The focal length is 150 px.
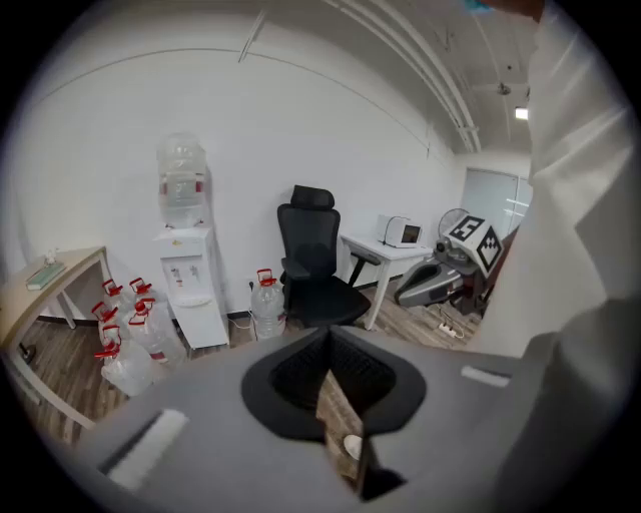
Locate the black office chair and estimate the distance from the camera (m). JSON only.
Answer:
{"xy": [312, 266], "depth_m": 1.174}

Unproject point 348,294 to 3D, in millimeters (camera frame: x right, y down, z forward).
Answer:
(176, 280, 1082)

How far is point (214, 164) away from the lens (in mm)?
764

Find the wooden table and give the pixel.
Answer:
[45, 286]

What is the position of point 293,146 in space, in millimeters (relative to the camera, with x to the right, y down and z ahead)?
(-221, -804, 960)

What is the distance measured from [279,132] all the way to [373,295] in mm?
2037

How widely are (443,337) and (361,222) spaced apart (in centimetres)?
152.9

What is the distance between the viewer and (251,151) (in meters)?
0.85

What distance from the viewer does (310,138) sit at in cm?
99.1

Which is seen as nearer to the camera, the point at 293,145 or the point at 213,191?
the point at 213,191

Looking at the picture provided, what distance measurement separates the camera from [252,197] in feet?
3.16

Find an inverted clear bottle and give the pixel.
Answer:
(180,180)

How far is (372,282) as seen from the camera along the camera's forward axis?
210.4 centimetres

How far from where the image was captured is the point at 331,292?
1.08 meters

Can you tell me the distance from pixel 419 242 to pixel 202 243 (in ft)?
5.88

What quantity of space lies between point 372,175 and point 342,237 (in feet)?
2.31

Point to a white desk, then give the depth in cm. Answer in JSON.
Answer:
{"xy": [386, 250], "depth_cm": 116.4}

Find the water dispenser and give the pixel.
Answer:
[190,286]

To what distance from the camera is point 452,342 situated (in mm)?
1189

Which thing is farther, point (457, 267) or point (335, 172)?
point (335, 172)

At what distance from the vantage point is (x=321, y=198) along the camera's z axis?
1.14 metres
